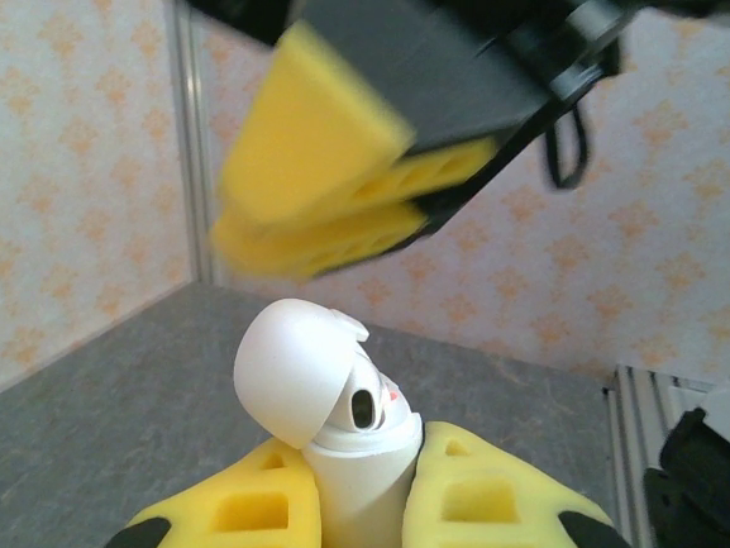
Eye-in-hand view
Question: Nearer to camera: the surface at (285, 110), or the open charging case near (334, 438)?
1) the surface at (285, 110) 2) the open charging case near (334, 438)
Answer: 2

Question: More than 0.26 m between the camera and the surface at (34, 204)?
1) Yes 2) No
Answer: 1

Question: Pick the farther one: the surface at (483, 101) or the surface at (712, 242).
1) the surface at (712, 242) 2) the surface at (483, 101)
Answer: 1

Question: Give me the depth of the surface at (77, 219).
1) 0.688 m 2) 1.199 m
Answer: 1

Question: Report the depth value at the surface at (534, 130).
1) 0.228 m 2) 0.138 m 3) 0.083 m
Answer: 2

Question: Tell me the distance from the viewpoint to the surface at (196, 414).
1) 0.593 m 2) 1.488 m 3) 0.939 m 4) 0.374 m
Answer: 1

